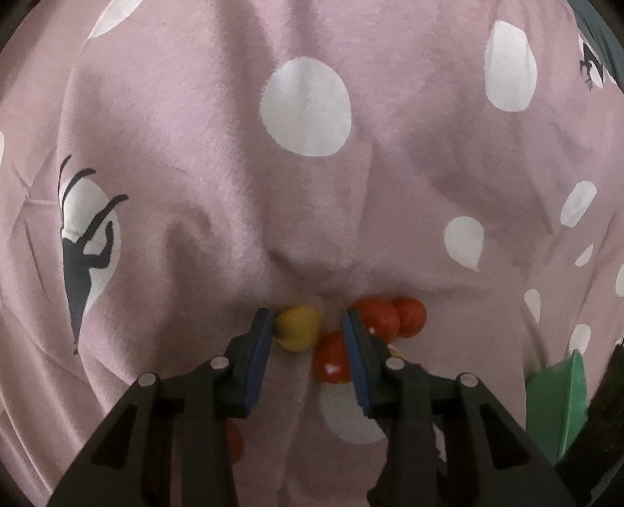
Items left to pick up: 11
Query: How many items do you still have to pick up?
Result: I still have 11 items to pick up.
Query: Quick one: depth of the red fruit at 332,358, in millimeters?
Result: approx. 119 mm
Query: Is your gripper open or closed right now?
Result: It's open.
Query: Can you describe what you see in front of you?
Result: I see my gripper over a pink cloth with white spots and dark printed figures, with small round red and yellow items that look like cherry tomatoes near my fingers and a green object off to the right.
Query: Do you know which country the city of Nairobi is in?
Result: Nairobi is in Kenya.
